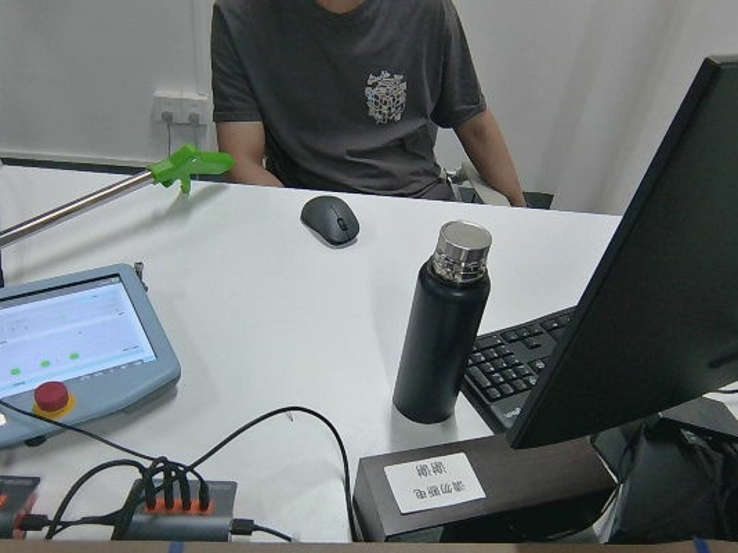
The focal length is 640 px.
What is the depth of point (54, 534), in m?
0.540
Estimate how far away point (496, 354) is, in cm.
77.2
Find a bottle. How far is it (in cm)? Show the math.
Location: (453, 286)
Endpoints: (411, 312), (476, 332)
Apparent size = √((476 - 411)² + (332 - 312)²) = 68 px
True size ≈ 6.6 cm
Distance = focal length × true size / apparent size = 640 × 6.6 / 68 = 62.1 cm
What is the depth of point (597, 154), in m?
2.094
